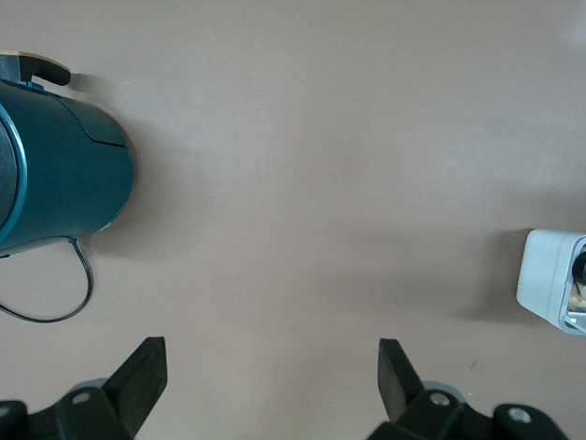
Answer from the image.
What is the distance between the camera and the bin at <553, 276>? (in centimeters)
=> 54.4 centimeters.
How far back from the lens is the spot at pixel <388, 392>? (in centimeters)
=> 13.1 centimeters.
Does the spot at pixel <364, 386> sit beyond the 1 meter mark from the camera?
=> No.
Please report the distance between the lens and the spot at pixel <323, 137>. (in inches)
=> 24.4 inches.
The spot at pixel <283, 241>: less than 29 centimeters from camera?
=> No.
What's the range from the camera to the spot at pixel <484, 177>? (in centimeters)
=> 62.6 centimeters.
